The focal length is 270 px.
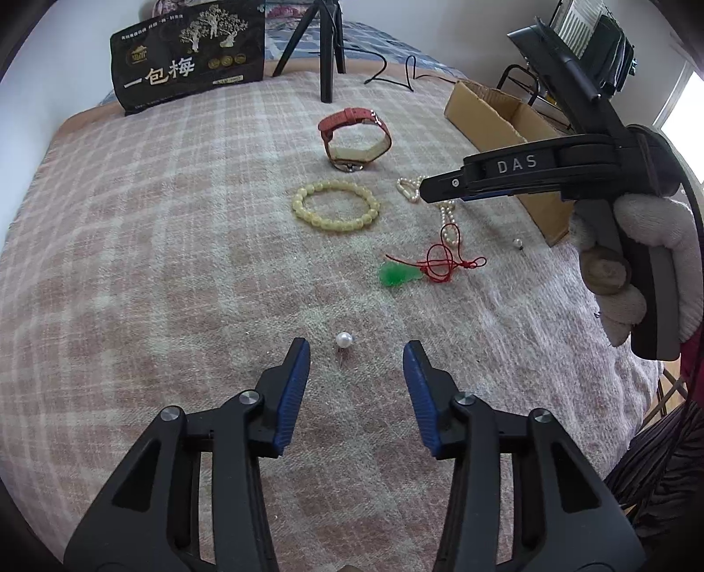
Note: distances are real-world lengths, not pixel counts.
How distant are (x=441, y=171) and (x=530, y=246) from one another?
115mm

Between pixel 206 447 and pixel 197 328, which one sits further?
pixel 197 328

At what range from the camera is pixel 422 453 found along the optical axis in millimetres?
123

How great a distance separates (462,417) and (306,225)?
153 millimetres

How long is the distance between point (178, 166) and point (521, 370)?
324 mm

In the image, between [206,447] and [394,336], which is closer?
[206,447]

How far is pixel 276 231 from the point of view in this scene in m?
0.175

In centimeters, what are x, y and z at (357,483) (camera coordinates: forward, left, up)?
(11.1, -0.2, -10.7)

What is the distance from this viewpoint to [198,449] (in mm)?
63

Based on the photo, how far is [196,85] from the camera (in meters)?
0.259

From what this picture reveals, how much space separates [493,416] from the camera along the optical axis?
0.209 ft

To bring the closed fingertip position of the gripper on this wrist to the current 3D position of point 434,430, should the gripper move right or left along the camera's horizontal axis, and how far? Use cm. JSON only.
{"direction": "right", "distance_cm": 2.4}

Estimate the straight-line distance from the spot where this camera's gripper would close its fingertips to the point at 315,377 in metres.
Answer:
0.028

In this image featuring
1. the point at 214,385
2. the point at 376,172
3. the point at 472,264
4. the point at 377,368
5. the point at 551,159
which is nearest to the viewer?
the point at 551,159

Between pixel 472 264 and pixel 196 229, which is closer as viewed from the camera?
pixel 196 229

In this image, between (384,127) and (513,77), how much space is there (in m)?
2.135

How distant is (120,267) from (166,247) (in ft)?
0.134

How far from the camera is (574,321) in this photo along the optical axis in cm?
18.6

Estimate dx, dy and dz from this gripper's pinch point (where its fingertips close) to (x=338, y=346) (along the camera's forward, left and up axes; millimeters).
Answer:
(16, 8, -3)

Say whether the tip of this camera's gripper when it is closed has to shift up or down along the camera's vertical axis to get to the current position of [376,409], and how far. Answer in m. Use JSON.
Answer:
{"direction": "down", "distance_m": 0.036}

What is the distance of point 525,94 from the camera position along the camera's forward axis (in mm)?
1573

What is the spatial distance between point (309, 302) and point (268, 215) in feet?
0.236

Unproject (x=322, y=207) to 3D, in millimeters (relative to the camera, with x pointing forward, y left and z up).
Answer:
(195, 23, 52)

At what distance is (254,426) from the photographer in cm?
6.9

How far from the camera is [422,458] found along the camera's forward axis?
122mm

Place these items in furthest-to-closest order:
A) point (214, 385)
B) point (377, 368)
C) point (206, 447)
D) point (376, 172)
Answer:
point (376, 172)
point (377, 368)
point (214, 385)
point (206, 447)

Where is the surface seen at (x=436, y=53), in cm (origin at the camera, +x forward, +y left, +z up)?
(127.7, -54.9, 148.6)
